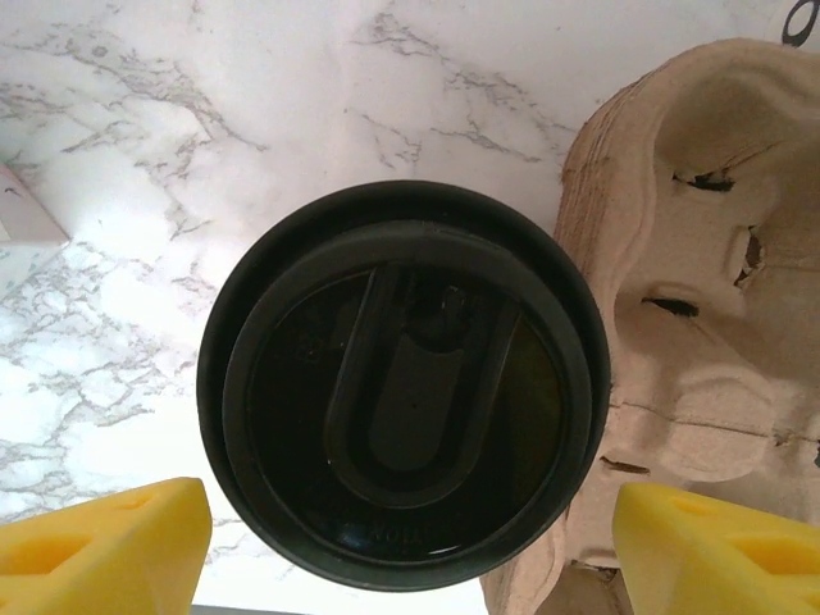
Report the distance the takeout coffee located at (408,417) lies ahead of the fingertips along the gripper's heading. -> 1.0cm
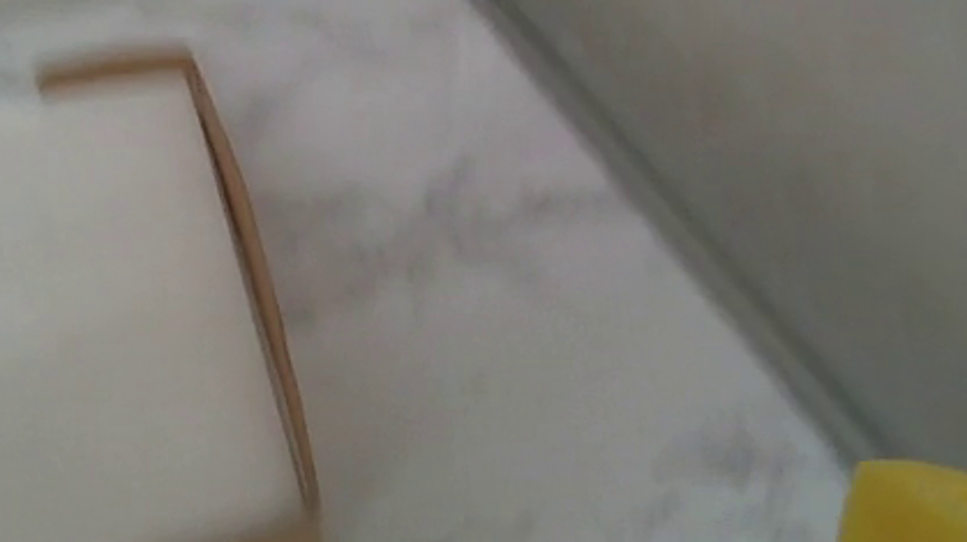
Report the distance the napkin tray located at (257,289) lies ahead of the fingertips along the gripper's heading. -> 18.1cm
